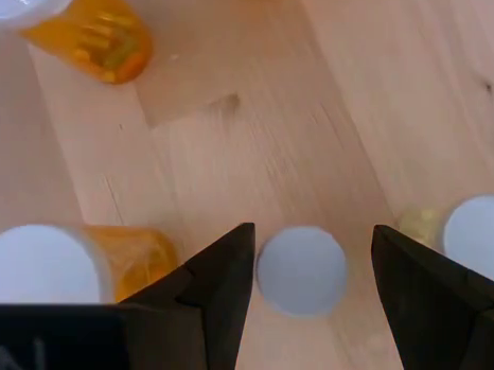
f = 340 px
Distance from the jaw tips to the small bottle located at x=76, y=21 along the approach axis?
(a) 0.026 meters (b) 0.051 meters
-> (b) 0.051 meters
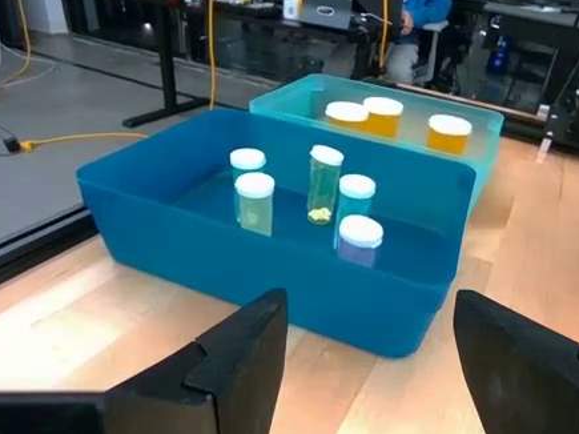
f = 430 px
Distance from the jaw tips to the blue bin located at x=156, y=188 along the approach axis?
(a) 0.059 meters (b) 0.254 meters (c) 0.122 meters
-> (b) 0.254 meters
